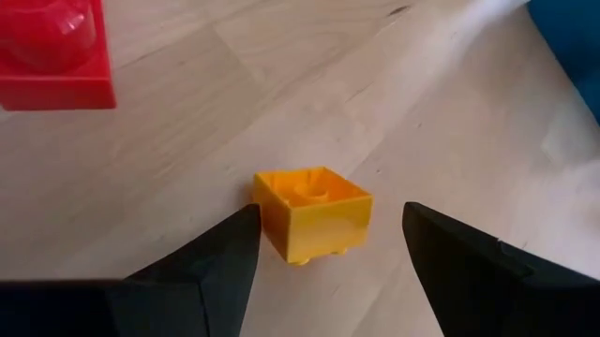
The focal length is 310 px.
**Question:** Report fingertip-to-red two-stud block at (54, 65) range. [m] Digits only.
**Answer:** 0.095

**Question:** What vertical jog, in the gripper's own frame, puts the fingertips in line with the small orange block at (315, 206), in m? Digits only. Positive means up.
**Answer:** +0.009

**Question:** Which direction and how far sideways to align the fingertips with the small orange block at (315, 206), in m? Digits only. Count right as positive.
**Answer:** -0.004

